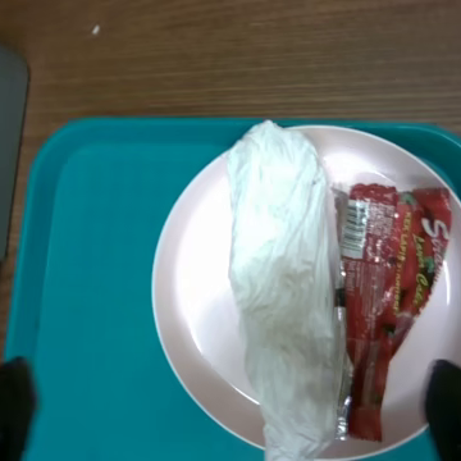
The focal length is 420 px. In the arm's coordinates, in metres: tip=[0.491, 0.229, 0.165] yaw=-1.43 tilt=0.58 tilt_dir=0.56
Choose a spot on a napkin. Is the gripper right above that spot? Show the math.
Napkin: pixel (279, 295)
Where the gripper would land: (294, 316)
Error right in the picture: about -0.008 m
Error up in the picture: about 0.012 m
Picture right, in the arm's axes = (cos(yaw), sin(yaw)) = (cos(-1.43), sin(-1.43)) = (0.140, -0.990)
Picture up, in the arm's axes = (-sin(yaw), cos(yaw)) = (0.990, 0.140)
Move = error right * picture right + error up * picture up = -0.008 * (0.140, -0.990) + 0.012 * (0.990, 0.140) = (0.011, 0.010) m
Target = tip + move = (0.491, 0.229) + (0.011, 0.010) = (0.502, 0.239) m
Length of the move = sqrt(0.011^2 + 0.010^2) = 0.015 m
Lined up (within 0.02 m)? 0.015 < 0.02, so yes
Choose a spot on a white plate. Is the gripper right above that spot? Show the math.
White plate: pixel (194, 295)
Where the gripper would land: (294, 316)
Error right in the picture: about -0.063 m
Error up in the picture: about 0.010 m
Picture right, in the arm's axes = (cos(yaw), sin(yaw)) = (cos(-1.43), sin(-1.43)) = (0.140, -0.990)
Picture up, in the arm's axes = (-sin(yaw), cos(yaw)) = (0.990, 0.140)
Move = error right * picture right + error up * picture up = -0.063 * (0.140, -0.990) + 0.010 * (0.990, 0.140) = (0.001, 0.064) m
Target = tip + move = (0.491, 0.229) + (0.001, 0.064) = (0.492, 0.293) m
Length of the move = sqrt(0.001^2 + 0.064^2) = 0.064 m
Lined up (within 0.02 m)? 0.064 >= 0.02, so no
